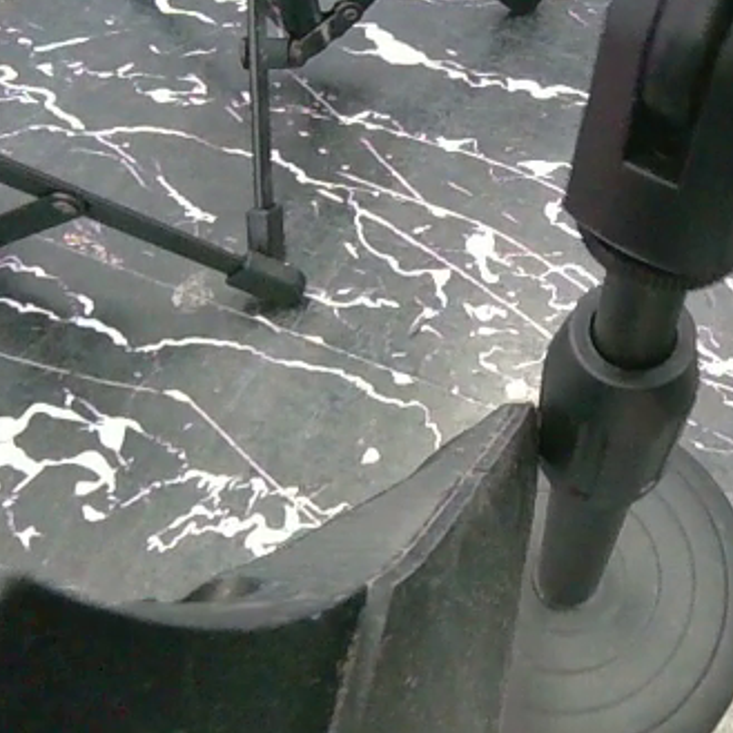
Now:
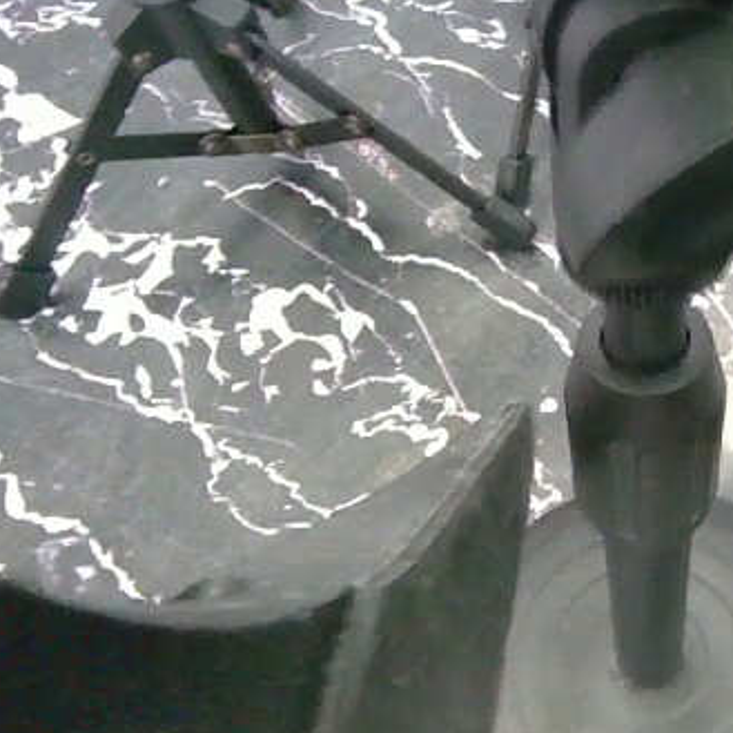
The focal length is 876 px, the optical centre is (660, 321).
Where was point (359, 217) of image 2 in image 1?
[87, 313]
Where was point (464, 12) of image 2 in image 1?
[151, 72]
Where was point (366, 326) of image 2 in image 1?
[131, 430]
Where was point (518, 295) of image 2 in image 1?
[302, 352]
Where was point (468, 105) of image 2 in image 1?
[186, 168]
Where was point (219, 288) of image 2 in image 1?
out of view
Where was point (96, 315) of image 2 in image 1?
out of view
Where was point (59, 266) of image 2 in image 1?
out of view
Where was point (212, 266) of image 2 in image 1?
out of view
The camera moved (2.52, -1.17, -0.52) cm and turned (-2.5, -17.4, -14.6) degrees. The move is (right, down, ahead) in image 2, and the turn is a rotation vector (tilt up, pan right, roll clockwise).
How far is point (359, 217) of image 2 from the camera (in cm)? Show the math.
In image 1: (87, 313)
Lens distortion: too large to triangulate
Depth by eye: about 31.4 cm
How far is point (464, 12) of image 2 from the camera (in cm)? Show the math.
In image 1: (151, 72)
Lens distortion: too large to triangulate
Depth by eye: about 35.6 cm
